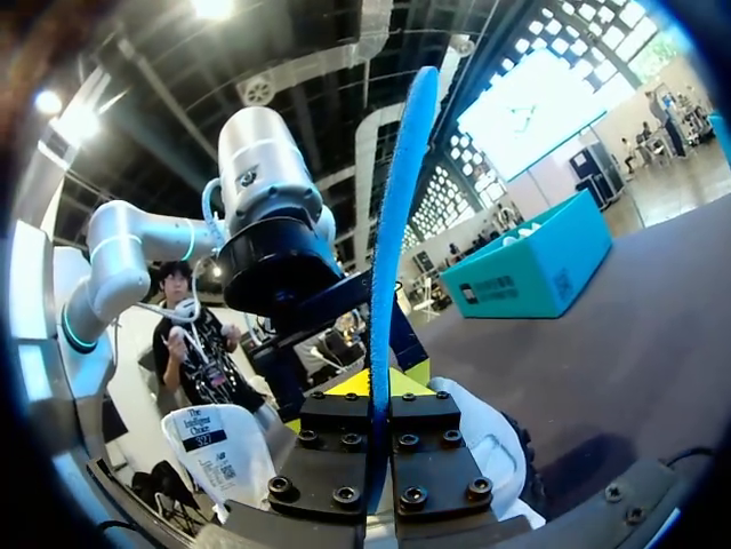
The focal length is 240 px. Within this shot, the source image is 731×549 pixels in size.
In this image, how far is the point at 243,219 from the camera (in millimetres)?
175

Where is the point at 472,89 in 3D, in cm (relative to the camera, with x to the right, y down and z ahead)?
(221.5, -466.8, 418.1)

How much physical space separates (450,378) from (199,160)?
5.41 m

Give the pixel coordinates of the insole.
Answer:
(400, 229)

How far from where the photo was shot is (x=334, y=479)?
0.04 metres

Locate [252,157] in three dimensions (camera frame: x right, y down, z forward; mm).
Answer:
(-121, -116, 181)

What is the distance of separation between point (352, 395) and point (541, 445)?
18.3 centimetres

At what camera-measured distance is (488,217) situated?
21.475 ft

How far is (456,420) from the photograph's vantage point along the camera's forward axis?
7.1cm

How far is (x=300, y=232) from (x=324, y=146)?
19.919 feet

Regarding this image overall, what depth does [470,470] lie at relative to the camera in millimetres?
48

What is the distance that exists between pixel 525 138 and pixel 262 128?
5.812ft

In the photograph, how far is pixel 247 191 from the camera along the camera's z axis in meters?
0.17

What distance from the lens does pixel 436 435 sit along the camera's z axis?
66mm

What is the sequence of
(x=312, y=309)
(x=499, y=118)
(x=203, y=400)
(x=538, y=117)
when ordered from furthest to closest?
(x=499, y=118)
(x=538, y=117)
(x=203, y=400)
(x=312, y=309)

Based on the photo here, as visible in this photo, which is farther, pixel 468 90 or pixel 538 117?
pixel 468 90

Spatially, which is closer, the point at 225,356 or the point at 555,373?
the point at 555,373

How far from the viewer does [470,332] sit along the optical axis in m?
0.52
